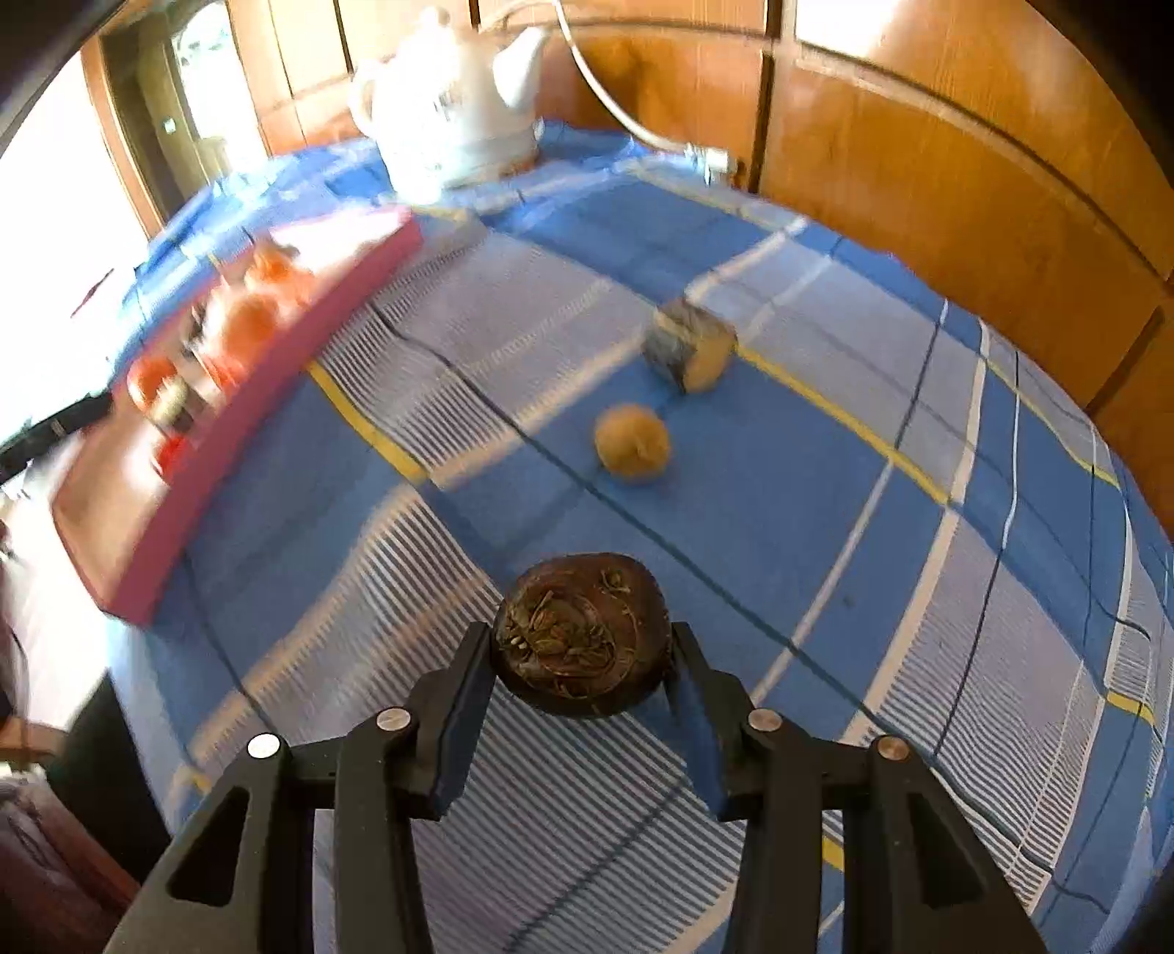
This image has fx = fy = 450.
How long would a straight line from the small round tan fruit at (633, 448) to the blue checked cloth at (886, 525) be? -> Approximately 11.4 cm.
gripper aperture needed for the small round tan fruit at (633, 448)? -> I'd put it at 2.7 cm.
